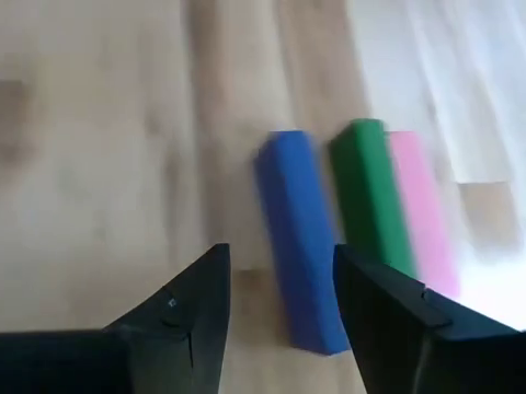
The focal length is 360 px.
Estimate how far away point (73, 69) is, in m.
0.130
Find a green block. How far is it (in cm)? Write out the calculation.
Pixel: (361, 153)
Edge pixels: (340, 208), (398, 195)
Size in pixels = √((398 - 340)² + (208 - 195)²) = 59 px
True size ≈ 2.2 cm
Depth = focal length · true size / size in pixels = 360 · 2.2 / 59 = 13.4 cm
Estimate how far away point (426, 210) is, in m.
0.152
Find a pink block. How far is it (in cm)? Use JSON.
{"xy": [436, 267], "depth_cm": 14.6}
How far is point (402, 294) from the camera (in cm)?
7.3
